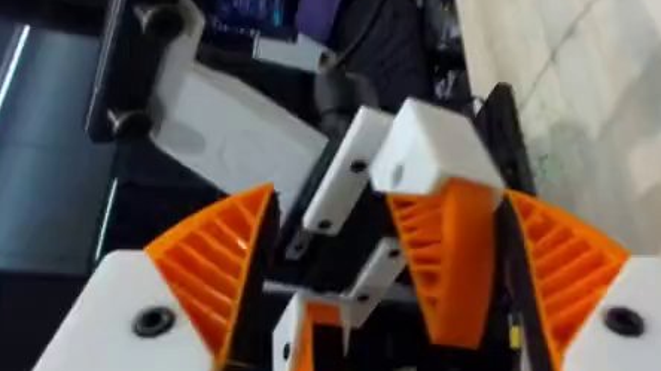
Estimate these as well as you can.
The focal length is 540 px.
(1) Estimate depth: the white blocky holder seen at column 436, row 152. [centimetres]
Solution: About 19.8cm
(2) Report the depth value at the small orange ribbed plastic wedge seen at column 447, row 273. [centimetres]
Solution: About 18.5cm
(3) How do pixel column 497, row 26 and pixel column 567, row 280 compare, which is closer to the camera?
Solution: Pixel column 567, row 280
(4) What is the depth value of pixel column 642, row 315, in centimetres?
Solution: About 15.0cm
(5) In this image, which is closer: pixel column 466, row 212 or pixel column 282, row 137?
Solution: Pixel column 466, row 212
(6) How far off is pixel column 286, row 131 from whoever took this picture, in centimetres?
Solution: About 28.6cm
(7) Estimate the distance from the camera to pixel column 416, row 139. [centimetres]
Solution: About 21.3cm
(8) Estimate the true distance between the white blocky holder seen at column 436, row 152 and pixel column 416, row 139. [centimetres]
Solution: About 1.7cm
